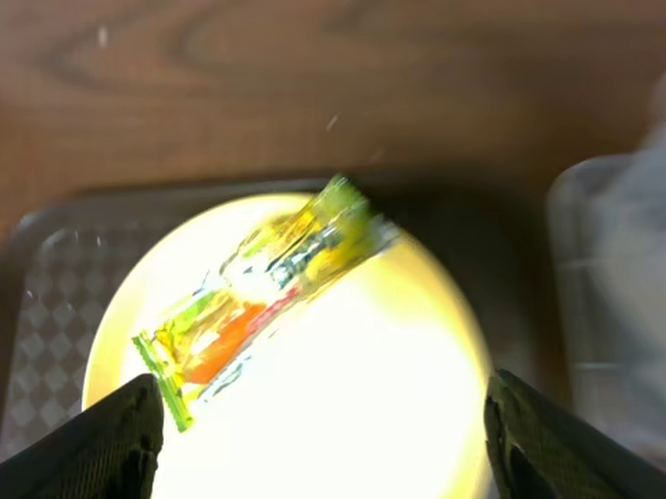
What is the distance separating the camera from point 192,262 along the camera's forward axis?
226 mm

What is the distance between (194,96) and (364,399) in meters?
0.20

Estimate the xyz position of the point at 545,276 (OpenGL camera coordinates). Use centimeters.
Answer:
(9.9, -1.3, -21.3)

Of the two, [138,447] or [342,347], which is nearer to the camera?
[138,447]

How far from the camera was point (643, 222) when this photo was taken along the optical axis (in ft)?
0.60

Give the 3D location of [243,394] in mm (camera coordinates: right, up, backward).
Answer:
(-43, -69, -212)

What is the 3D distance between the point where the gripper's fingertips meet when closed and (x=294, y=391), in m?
0.12

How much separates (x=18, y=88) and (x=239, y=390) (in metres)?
0.26

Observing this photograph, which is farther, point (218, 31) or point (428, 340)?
point (218, 31)

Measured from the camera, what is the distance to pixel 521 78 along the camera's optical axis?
24.0cm

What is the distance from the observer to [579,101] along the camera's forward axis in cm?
23.2

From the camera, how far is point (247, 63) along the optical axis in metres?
0.27

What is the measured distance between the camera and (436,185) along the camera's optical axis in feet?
0.76

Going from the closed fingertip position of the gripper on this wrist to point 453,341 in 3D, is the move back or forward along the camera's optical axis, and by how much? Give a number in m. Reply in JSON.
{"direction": "forward", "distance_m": 0.106}

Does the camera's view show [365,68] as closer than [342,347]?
No

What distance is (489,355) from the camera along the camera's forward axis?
8.25 inches

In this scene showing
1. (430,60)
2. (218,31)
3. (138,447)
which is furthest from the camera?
(218,31)

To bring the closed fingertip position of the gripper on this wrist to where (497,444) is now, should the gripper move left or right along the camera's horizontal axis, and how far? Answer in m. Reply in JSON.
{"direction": "right", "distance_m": 0.037}

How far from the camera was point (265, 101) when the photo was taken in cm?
26.0

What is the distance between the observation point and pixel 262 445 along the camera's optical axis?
0.687 ft

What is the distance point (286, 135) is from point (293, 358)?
0.12m

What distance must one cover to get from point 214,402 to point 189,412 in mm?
13

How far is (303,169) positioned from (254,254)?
0.06 metres

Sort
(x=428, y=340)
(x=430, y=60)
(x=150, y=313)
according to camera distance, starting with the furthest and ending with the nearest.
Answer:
(x=430, y=60)
(x=150, y=313)
(x=428, y=340)

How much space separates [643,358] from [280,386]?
0.502ft

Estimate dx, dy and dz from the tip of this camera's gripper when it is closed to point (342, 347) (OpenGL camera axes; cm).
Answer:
(0.8, -1.1, -11.7)

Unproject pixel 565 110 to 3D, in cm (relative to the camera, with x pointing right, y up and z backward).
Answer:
(11.8, 7.1, -23.2)
